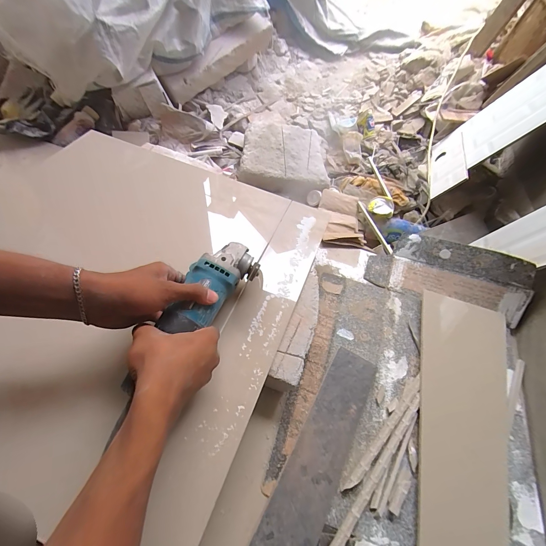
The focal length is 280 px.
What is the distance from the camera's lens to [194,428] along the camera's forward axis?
36.1 centimetres

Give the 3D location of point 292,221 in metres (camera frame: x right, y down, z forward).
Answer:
(0.040, -0.105, 0.584)

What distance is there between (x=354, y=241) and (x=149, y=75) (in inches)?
28.04

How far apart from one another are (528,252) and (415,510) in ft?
1.621

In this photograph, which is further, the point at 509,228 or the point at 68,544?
the point at 509,228

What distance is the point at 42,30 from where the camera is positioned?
624 mm

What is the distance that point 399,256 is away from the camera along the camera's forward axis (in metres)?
0.625

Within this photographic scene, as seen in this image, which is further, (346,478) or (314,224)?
(314,224)

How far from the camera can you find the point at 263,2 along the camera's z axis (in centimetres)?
89.2

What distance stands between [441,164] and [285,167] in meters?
0.449

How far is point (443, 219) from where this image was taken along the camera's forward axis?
75.2 cm

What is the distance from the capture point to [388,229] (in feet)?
2.376

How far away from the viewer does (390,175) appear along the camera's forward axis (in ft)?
2.719

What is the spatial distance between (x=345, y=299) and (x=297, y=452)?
28.7 centimetres

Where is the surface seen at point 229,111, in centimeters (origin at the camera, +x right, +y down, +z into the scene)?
(-14.6, -53.7, 94.0)

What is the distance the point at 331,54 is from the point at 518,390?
1328 millimetres

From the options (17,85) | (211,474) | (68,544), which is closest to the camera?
(68,544)

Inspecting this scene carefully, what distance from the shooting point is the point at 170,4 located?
73.4cm

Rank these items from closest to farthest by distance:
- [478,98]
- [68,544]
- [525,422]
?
[68,544], [525,422], [478,98]

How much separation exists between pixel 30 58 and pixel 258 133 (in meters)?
0.573

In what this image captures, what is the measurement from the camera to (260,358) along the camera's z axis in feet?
1.368

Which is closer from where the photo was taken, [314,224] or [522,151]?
[314,224]

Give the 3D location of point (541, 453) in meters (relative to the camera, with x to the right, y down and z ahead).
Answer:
(0.411, 0.275, 0.432)
